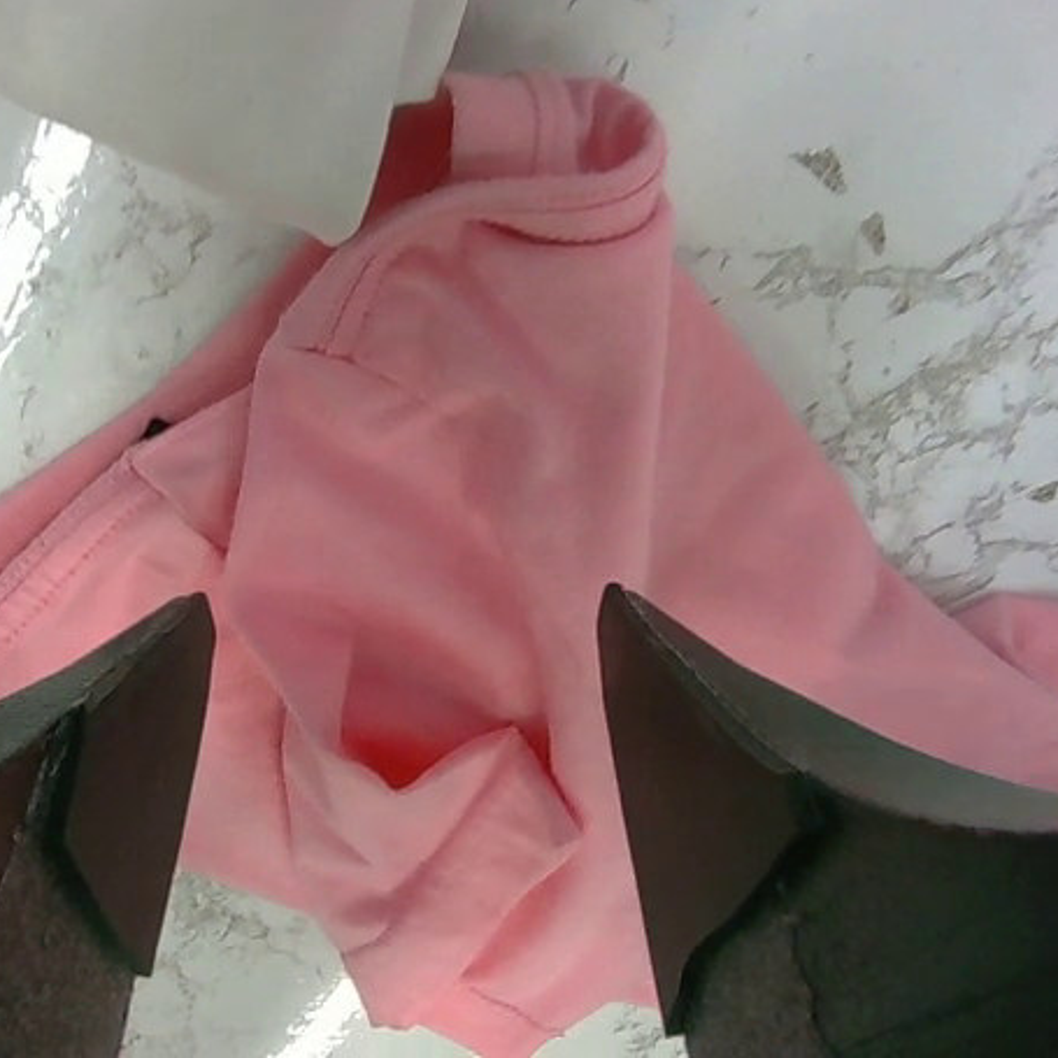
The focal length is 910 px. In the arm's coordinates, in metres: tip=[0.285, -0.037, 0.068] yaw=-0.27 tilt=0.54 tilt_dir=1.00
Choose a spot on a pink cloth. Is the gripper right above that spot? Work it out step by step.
Pink cloth: pixel (482, 412)
Going straight down, the gripper lands at: (366, 523)
Offset right in the image ≈ 0.023 m
Offset up in the image ≈ 0.024 m
Image right, in the arm's axes = (cos(yaw), sin(yaw)) = (cos(-0.27), sin(-0.27)) = (0.964, -0.267)
Image up, in the arm's axes = (-sin(yaw), cos(yaw)) = (0.267, 0.964)
Move = offset right × image right + offset up × image up = 0.023 × (0.964, -0.267) + 0.024 × (0.267, 0.964) = (0.029, 0.017) m
Target = tip + move = (0.285, -0.037) + (0.029, 0.017) = (0.314, -0.020) m
Length of the move = √(0.029² + 0.017²) = 0.034 m
Lined up (within 0.02 m)? 0.034 ≥ 0.02, so no
